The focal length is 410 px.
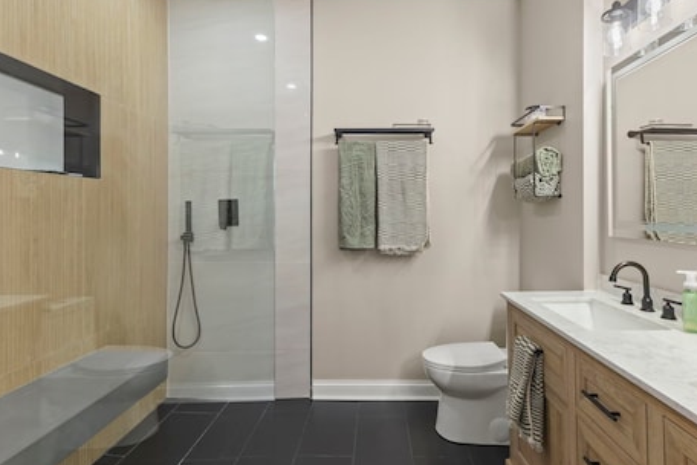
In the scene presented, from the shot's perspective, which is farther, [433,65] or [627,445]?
[433,65]

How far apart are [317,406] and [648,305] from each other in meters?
1.97

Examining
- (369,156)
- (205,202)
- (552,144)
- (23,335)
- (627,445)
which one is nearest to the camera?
(627,445)

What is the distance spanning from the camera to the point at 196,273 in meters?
1.82

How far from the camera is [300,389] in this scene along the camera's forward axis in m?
2.73

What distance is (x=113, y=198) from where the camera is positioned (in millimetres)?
1663

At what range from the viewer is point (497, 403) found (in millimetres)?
2175

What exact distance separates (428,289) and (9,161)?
86.0 inches

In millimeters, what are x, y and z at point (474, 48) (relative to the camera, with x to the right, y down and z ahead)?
(851, -1235, 2652)

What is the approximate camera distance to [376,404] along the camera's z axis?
2.66 m

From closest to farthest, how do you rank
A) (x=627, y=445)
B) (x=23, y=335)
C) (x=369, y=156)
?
(x=627, y=445), (x=23, y=335), (x=369, y=156)

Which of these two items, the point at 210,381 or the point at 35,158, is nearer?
the point at 35,158

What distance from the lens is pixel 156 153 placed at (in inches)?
68.0

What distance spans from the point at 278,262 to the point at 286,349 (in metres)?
0.57

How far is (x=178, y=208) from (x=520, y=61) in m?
2.29

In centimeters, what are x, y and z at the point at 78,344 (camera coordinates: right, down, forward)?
(-96, 40, 156)

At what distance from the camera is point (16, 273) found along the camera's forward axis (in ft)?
4.73

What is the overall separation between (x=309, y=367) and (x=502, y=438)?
1242mm

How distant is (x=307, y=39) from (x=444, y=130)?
1086 mm

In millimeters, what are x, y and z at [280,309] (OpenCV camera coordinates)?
(-438, 506, 2755)

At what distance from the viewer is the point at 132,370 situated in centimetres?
167

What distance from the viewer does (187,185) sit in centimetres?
176
